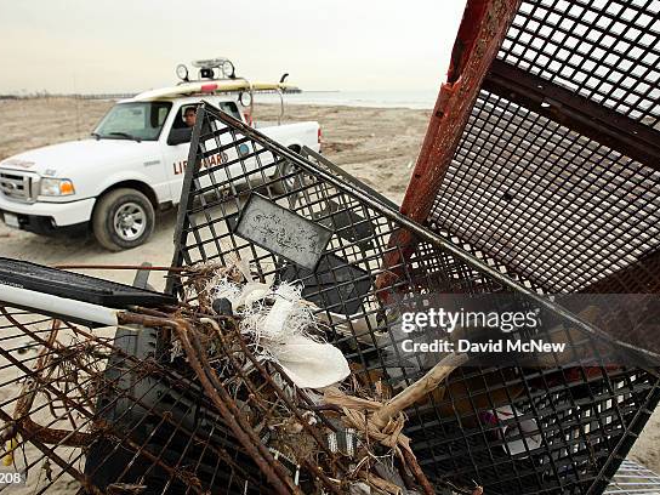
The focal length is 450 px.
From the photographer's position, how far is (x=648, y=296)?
1681 mm

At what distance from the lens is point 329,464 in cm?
113

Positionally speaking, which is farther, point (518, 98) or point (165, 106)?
point (165, 106)

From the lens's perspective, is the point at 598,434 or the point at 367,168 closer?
the point at 598,434

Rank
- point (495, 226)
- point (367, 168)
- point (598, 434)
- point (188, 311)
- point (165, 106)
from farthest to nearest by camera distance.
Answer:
point (367, 168)
point (165, 106)
point (495, 226)
point (598, 434)
point (188, 311)

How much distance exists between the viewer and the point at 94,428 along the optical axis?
1300mm

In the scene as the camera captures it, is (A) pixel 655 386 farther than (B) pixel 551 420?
No

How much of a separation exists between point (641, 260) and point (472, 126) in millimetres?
849

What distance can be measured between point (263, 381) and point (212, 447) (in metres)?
0.22

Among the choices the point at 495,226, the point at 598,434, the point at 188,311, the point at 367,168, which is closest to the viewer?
the point at 188,311

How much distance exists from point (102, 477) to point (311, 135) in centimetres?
659

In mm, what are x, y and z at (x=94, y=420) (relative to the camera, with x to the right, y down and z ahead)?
(-633, 464, 1195)

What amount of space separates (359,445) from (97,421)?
71 centimetres

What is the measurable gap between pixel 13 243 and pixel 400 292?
17.7 feet

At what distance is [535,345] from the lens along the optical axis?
4.73 ft

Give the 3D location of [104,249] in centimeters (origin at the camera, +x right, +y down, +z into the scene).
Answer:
(-258, 2, 511)

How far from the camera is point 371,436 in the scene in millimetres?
1177

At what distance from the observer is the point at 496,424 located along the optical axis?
1.43 m

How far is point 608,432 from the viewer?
56.2 inches

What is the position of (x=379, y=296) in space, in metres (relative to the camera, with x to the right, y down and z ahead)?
(0.18, 0.18, 1.64)

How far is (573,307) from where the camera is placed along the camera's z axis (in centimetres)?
198

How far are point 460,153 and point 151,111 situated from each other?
467 cm

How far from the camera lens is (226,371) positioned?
4.30ft
